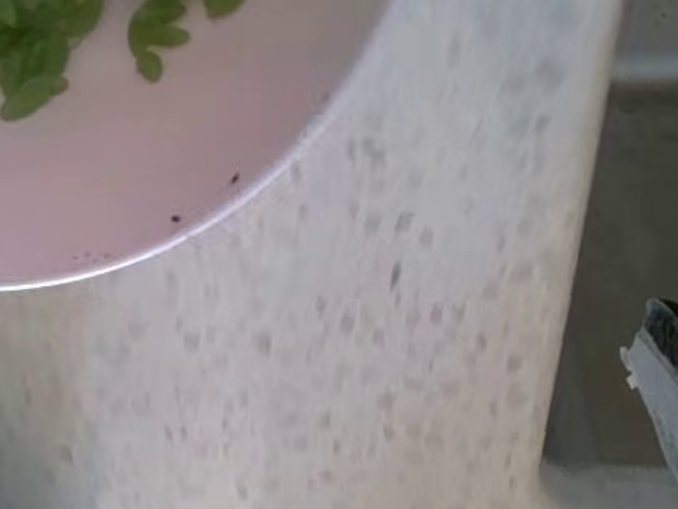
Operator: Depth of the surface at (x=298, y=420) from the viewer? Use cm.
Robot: 18.9 cm
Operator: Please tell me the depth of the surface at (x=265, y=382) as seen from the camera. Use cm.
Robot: 18.5 cm
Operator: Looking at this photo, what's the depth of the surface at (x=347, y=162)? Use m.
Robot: 0.165 m
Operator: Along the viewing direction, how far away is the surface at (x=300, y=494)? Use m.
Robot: 0.199 m
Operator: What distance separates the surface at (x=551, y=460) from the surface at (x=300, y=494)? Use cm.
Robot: 5.4 cm
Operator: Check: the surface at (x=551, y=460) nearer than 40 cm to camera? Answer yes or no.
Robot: yes
